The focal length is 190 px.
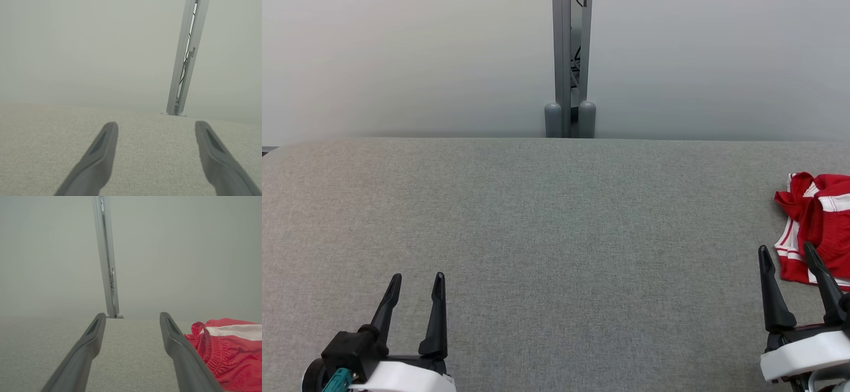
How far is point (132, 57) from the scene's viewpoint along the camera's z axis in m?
0.701

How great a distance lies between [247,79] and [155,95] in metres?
0.360

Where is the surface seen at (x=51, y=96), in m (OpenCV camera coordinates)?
(-0.295, -0.006, 0.779)

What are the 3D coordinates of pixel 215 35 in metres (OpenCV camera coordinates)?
(0.295, -0.219, 0.655)

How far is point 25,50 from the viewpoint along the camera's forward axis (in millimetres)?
724

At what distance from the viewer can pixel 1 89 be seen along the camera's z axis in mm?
785

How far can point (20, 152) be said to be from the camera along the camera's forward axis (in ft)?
0.998

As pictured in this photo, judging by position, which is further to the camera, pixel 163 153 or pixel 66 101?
pixel 66 101

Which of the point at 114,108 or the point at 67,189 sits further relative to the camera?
the point at 114,108

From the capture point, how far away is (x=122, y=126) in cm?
39.4

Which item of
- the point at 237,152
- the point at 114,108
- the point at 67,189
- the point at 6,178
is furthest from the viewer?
the point at 114,108

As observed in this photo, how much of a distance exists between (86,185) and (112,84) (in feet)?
2.235

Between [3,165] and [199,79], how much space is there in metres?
0.636

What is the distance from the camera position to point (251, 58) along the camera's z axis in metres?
0.663

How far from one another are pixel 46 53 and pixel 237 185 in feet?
2.495

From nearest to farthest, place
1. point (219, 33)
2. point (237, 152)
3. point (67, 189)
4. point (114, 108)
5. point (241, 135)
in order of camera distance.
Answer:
point (67, 189), point (237, 152), point (241, 135), point (219, 33), point (114, 108)

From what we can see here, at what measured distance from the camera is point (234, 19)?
0.631 meters

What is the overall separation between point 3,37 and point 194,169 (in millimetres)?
746

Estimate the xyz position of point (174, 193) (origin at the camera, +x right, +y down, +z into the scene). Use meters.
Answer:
(0.055, 0.124, 0.235)

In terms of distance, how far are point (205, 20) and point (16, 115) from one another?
610mm

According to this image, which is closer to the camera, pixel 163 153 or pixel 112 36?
pixel 163 153

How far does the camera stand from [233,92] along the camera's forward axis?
0.714 m

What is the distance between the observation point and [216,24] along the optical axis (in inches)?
25.34
